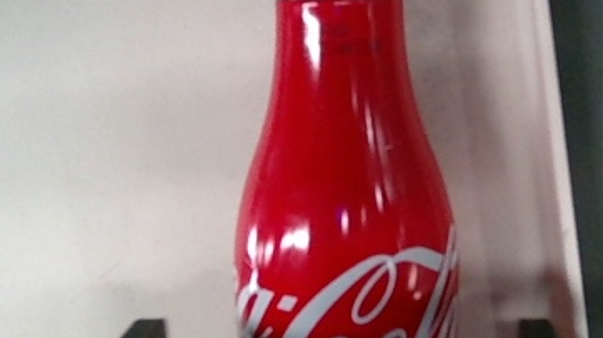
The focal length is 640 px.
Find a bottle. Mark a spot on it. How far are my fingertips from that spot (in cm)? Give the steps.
Where the fingertips would meet: at (335, 336), depth ≈ 15.5 cm
Bottle: at (343, 283), depth ≈ 13.4 cm
Forward = object depth - fingertip depth = 13.4 - 15.5 = -2.1 cm
Right of the fingertips ≈ 0.3 cm
Down from the fingertips ≈ -1.8 cm
Distance = sqrt(forward^2 + right^2 + down^2) = sqrt((-2.1)^2 + 0.3^2 + (-1.8)^2) = 2.8 cm
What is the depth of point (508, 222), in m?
0.18
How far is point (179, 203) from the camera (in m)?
0.20
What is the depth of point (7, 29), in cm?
21.2
